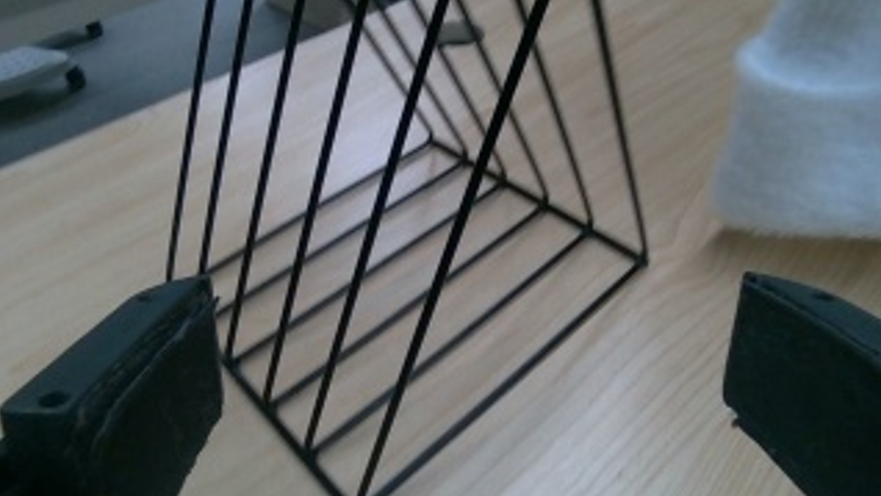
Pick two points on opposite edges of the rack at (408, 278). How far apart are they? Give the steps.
Real span ≈ 26.6 cm
Edge pixels: (173, 229), (644, 229)
Apparent span = 644 − 173 = 471 px
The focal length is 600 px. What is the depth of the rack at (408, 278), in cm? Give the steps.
Distance from the camera = focal length × real span / apparent span = 600 × 26.6 / 471 = 33.9 cm
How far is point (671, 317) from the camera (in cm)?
28.4
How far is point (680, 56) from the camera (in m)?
0.46
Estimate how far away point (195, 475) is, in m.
0.24
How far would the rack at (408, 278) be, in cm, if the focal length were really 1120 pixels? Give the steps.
Distance from the camera = focal length × real span / apparent span = 1120 × 26.6 / 471 = 63.3 cm
